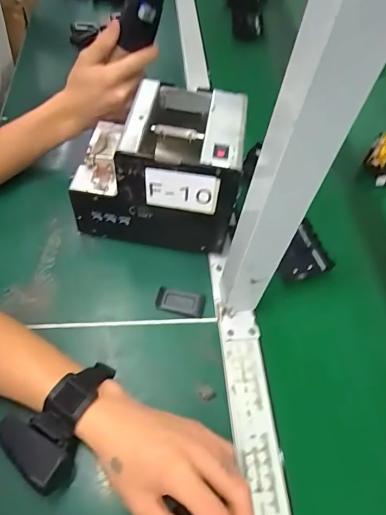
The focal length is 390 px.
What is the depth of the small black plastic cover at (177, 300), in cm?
44.6
